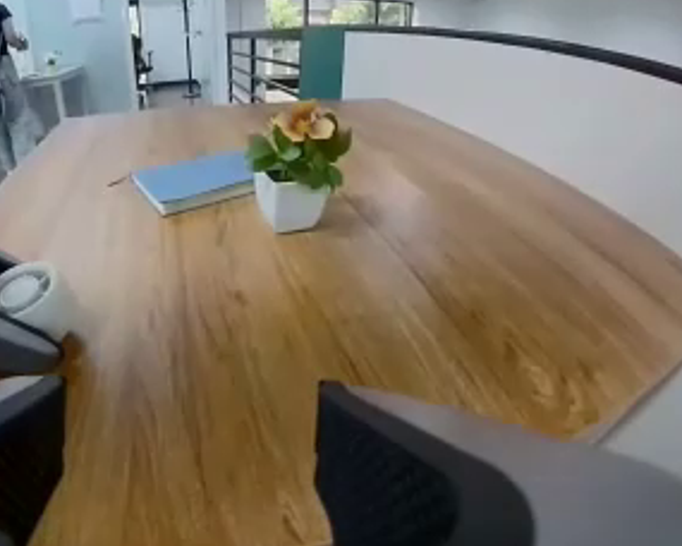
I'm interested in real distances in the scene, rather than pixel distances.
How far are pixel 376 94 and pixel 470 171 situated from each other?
2.216ft

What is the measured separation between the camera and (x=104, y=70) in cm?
283.3

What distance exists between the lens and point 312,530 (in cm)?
18.9

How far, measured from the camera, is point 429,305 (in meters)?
0.357

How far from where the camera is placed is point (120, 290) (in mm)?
290

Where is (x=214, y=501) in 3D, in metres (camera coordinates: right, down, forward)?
(-0.061, 0.133, 0.186)

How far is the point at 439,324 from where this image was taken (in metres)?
0.340

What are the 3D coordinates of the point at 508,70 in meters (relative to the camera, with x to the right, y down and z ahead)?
(0.387, -0.405, 0.730)

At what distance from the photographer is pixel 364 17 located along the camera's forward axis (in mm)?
5216

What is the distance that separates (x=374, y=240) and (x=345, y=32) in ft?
4.003

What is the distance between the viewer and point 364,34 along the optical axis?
1158 mm

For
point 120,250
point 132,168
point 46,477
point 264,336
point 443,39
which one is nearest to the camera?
point 46,477

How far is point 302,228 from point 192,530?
1.041 feet

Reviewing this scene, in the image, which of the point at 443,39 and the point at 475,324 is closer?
the point at 475,324

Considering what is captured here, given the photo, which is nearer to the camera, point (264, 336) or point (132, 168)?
point (264, 336)

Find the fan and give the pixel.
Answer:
(20, 300)

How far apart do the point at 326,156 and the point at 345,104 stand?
75.8cm

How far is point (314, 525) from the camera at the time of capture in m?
0.192
